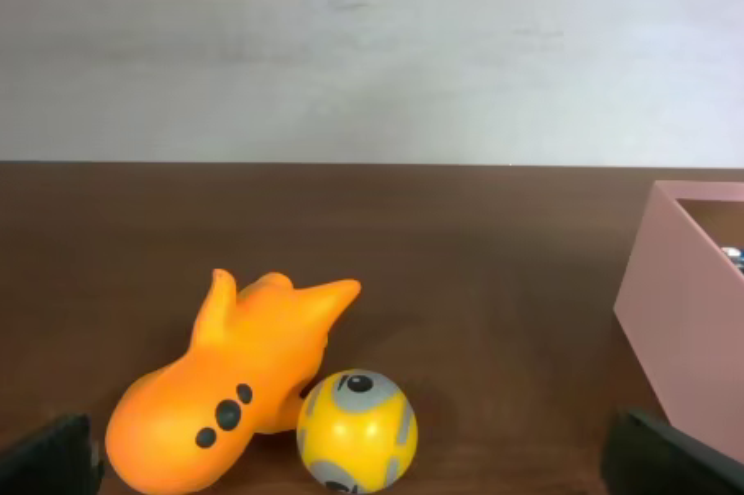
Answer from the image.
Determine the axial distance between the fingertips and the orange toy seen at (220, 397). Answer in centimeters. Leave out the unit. 12.3
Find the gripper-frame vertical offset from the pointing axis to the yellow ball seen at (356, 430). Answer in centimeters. down by 10.2
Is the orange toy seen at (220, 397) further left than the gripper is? yes
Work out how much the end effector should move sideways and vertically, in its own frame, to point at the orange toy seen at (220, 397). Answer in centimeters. left by 6.3, down by 9.9
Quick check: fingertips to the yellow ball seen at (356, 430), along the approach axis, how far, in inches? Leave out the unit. 4.1
